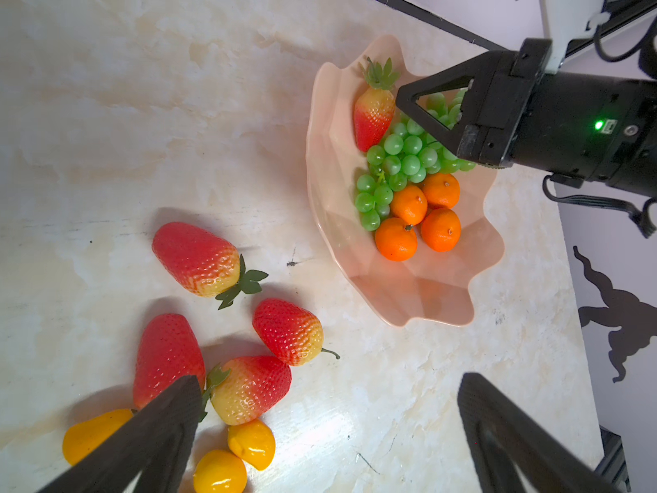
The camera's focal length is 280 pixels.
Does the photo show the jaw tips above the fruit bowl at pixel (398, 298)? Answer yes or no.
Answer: no
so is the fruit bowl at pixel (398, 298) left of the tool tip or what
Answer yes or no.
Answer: no
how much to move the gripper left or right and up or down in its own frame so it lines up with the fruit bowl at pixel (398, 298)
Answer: 6.5 centimeters to the right, 6.9 centimeters down
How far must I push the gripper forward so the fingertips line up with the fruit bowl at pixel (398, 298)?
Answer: 13.3 centimeters
